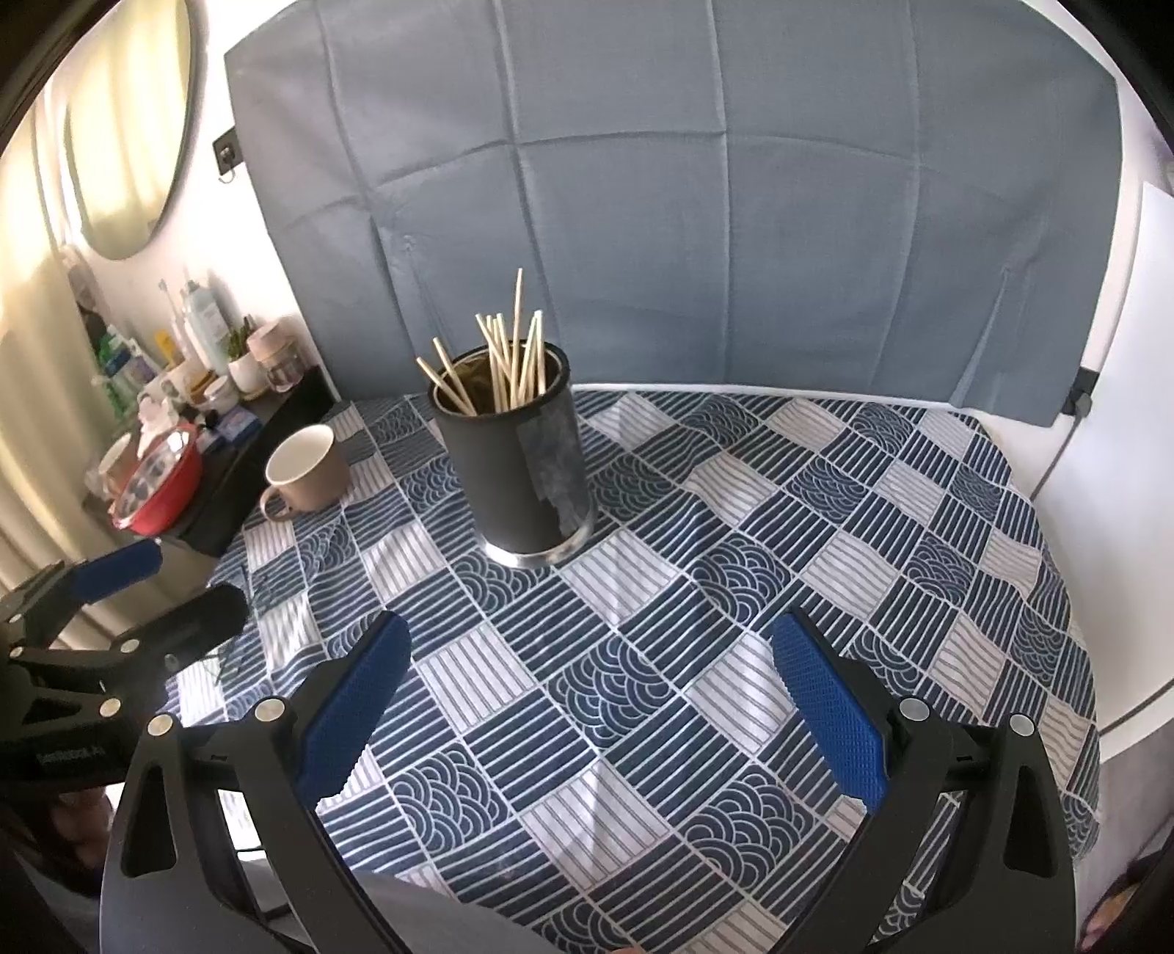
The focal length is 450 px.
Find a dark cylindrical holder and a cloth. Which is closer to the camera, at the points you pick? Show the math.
Dark cylindrical holder: at (519, 468), depth ≈ 32.4 cm
Cloth: at (593, 740), depth ≈ 28.7 cm
Depths: 28.7 < 32.4
Answer: cloth
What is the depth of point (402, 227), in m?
0.438
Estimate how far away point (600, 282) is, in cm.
46.5
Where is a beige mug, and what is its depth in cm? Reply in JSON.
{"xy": [320, 481], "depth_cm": 44.9}
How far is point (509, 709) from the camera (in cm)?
30.9
